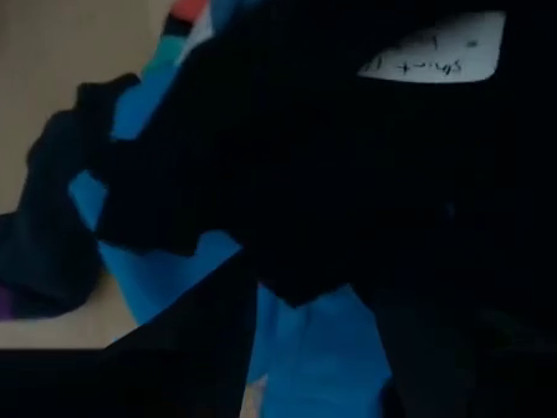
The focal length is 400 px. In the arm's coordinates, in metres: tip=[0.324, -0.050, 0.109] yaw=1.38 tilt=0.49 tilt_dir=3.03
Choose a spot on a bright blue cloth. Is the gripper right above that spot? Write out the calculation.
Bright blue cloth: at (312, 368)
Spot straight below the gripper: (316, 268)
Offset right in the picture ~ -0.001 m
Offset up in the picture ~ -0.032 m
Picture right, in the arm's axes = (cos(yaw), sin(yaw)) = (cos(1.38), sin(1.38)) = (0.190, 0.982)
Picture up, in the arm's axes = (-sin(yaw), cos(yaw)) = (-0.982, 0.190)
Move = offset right * picture right + offset up * picture up = -0.001 * (0.190, 0.982) + (-0.032) * (-0.982, 0.190) = (0.031, -0.007) m
Goal = tip + move = (0.324, -0.050) + (0.031, -0.007) = (0.355, -0.057) m
Distance to move = sqrt(0.031**2 + (-0.007)**2) = 0.032 m
Lined up (within 0.02 m)? 0.032 >= 0.02, so no
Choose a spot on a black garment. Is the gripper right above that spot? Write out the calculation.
Black garment: at (400, 183)
Spot straight below the gripper: (316, 268)
Offset right in the picture ~ 0.023 m
Offset up in the picture ~ 0.023 m
Picture right, in the arm's axes = (cos(yaw), sin(yaw)) = (cos(1.38), sin(1.38)) = (0.190, 0.982)
Picture up, in the arm's axes = (-sin(yaw), cos(yaw)) = (-0.982, 0.190)
Move = offset right * picture right + offset up * picture up = 0.023 * (0.190, 0.982) + 0.023 * (-0.982, 0.190) = (-0.018, 0.027) m
Goal = tip + move = (0.324, -0.050) + (-0.018, 0.027) = (0.306, -0.023) m
Distance to move = sqrt((-0.018)**2 + 0.027**2) = 0.032 m
Lined up (within 0.02 m)? 0.032 >= 0.02, so no
